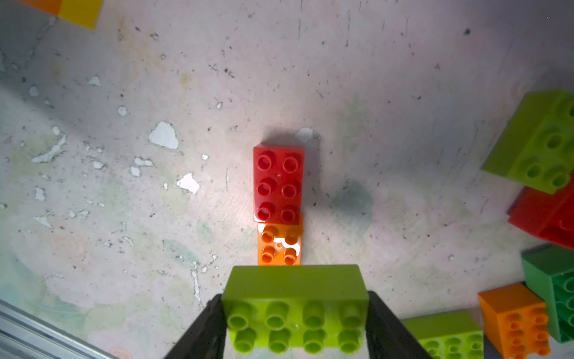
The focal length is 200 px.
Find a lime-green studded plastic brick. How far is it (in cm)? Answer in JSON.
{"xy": [297, 305], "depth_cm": 8.0}
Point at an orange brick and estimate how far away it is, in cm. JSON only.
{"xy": [279, 238], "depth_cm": 14.1}
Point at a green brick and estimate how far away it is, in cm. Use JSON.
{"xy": [449, 334], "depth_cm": 15.9}
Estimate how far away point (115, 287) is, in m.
0.193
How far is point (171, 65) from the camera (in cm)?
13.4
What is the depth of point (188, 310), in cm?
19.5
